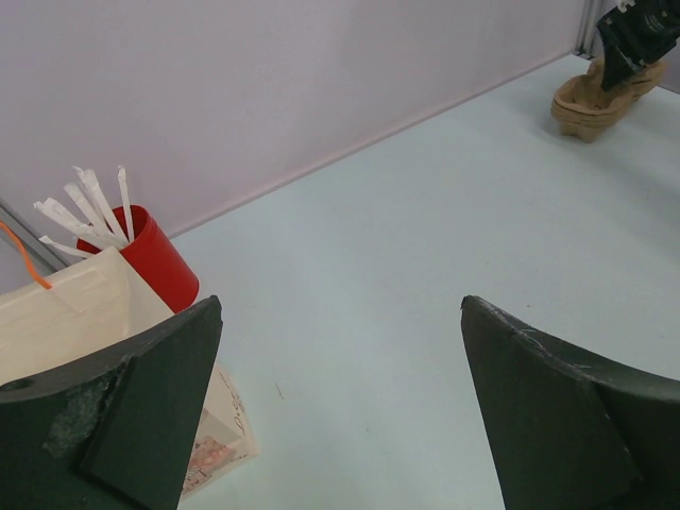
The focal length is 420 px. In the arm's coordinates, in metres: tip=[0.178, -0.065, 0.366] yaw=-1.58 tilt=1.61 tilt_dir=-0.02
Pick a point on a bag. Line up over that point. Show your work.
Bag: at (100, 303)
Where the gripper would land: (416, 509)
Error right in the image ≈ -0.253 m
Error up in the image ≈ 0.134 m
Image right, in the arm's axes = (cos(yaw), sin(yaw)) = (cos(-1.58), sin(-1.58)) = (-0.009, -1.000)
Image up, in the arm's axes = (-sin(yaw), cos(yaw)) = (1.000, -0.009)
Move = error right × image right + error up × image up = -0.253 × (-0.009, -1.000) + 0.134 × (1.000, -0.009) = (0.136, 0.252) m
New position = tip + move = (0.178, -0.065) + (0.136, 0.252) = (0.314, 0.187) m
Distance to move = √(0.136² + 0.252²) = 0.286 m
Lined up to begin with (within 0.02 m)? 0.286 ≥ 0.02, so no
